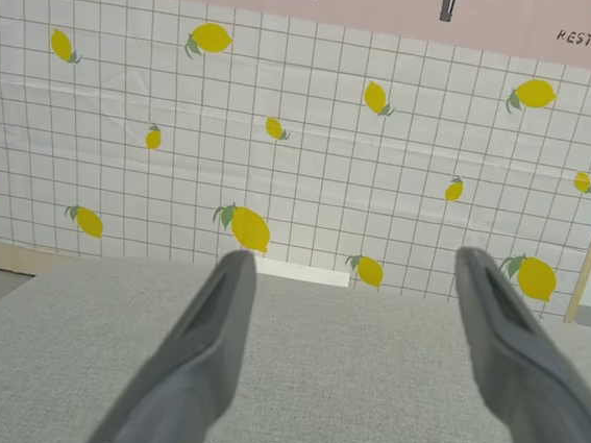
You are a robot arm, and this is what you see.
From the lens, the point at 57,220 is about 113.5 cm away.
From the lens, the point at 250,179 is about 103.5 cm away.
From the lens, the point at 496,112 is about 92.0 cm away.
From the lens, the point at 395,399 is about 36.7 cm away.
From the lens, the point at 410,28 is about 89.6 cm away.
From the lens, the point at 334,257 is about 106.5 cm away.
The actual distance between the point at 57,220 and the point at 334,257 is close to 59.9 cm.
